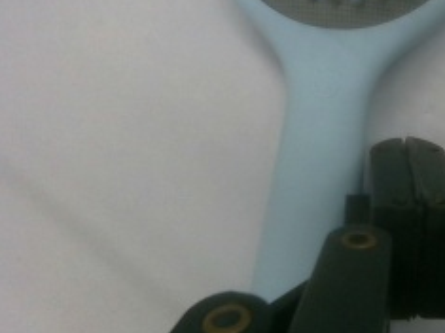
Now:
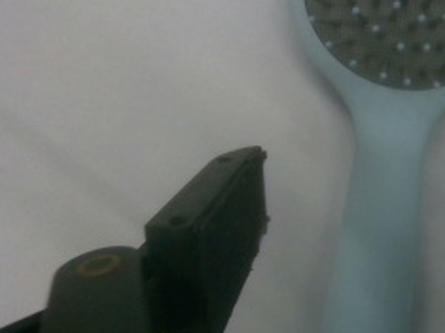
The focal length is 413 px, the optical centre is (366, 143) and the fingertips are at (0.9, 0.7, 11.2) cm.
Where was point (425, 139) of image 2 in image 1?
[365, 87]
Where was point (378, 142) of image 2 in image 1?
[307, 92]
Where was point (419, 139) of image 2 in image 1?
[358, 86]
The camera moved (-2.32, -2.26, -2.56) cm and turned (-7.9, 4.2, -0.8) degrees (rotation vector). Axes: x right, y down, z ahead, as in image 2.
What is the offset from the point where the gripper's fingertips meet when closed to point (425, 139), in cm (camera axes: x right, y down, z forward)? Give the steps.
Match in image 1: (365, 87)
Lens distortion: small
Corrected for the turn = (365, 87) rotated by (7.9, -4.2, 0.8) degrees = (335, 27)
Disparity in y = 27 − 139 = -112 px
Pixels from centre = 27 − 143 = -116 px
Depth = (focal length × move down − pixels from centre × move ahead) / disparity = (413 × (-2.26) − (-116) × (-2.56)) / (-112) = (-933.38 − 296.96) / (-112) = -1230.34 / (-112) = 11.0 cm
Right of the camera = (x − centre x) × depth / focal length = (425 − 366) × 11.0 / 413 = 1.6 cm
Down from the camera = (y − centre y) × depth / focal length = (139 − 143) × 11.0 / 413 = -0.1 cm
Offset = (right, down, depth) − fingertips = (1.6, -0.1, 11.0) − (0.9, 0.7, 11.2) = (0.7, -0.8, -0.2) cm
If I closed now, would that point be between the fingertips? yes
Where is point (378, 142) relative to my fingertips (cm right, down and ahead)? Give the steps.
Match in image 1: (307, 92)
Lens distortion: small
Corrected for the turn = (307, 92) rotated by (7.9, -4.2, 0.8) degrees = (275, 31)
Disparity in y = 31 − 142 = -111 px
Pixels from centre = 31 − 143 = -112 px
Depth = (focal length × move down − pixels from centre × move ahead) / disparity = (413 × (-2.26) − (-112) × (-2.56)) / (-111) = (-933.38 − 286.72) / (-111) = -1220.1 / (-111) = 11.0 cm
Right of the camera = (x − centre x) × depth / focal length = (378 − 366) × 11.0 / 413 = 0.3 cm
Down from the camera = (y − centre y) × depth / focal length = (142 − 143) × 11.0 / 413 = 0.0 cm
Offset = (right, down, depth) − fingertips = (0.3, 0.0, 11.0) − (0.9, 0.7, 11.2) = (-0.6, -0.7, -0.2) cm
If I closed now, would that point be between the fingertips? yes
